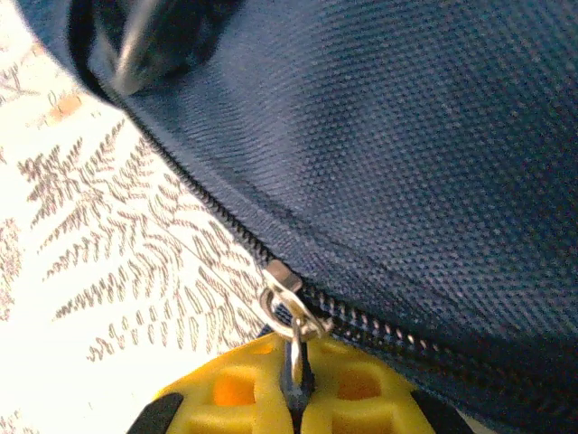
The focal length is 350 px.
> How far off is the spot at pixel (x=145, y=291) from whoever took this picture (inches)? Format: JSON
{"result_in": 4.9}
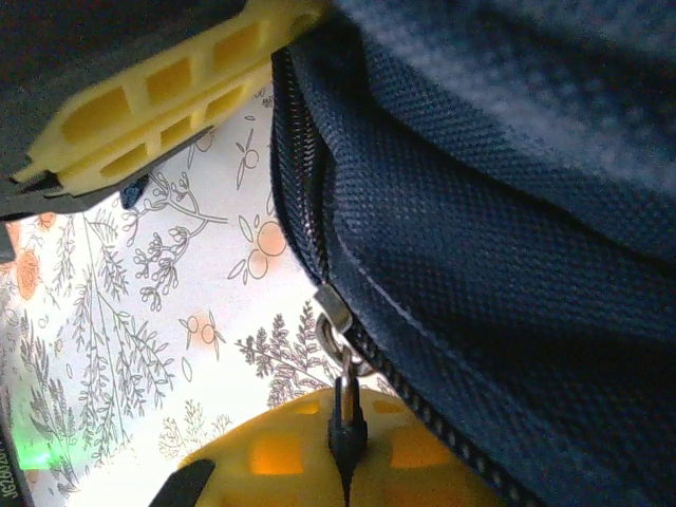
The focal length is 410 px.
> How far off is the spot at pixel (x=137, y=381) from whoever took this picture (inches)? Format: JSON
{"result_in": 6.6}
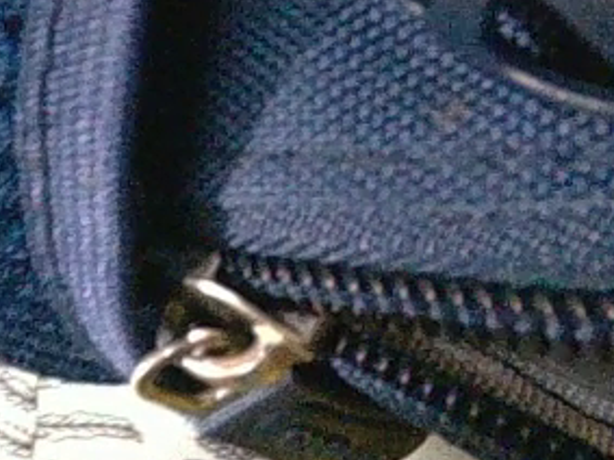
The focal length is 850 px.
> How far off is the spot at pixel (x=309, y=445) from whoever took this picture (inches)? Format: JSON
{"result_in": 3.1}
